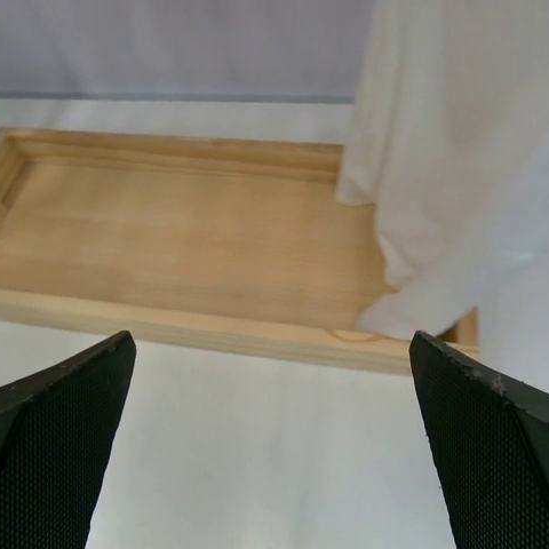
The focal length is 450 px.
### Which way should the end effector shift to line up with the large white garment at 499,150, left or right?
Right, I think.

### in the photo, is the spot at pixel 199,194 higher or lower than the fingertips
In the photo, the spot at pixel 199,194 appears higher than the fingertips.

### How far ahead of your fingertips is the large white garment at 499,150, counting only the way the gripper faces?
Around 0.116 m to go.

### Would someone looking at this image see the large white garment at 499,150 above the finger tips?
Yes.

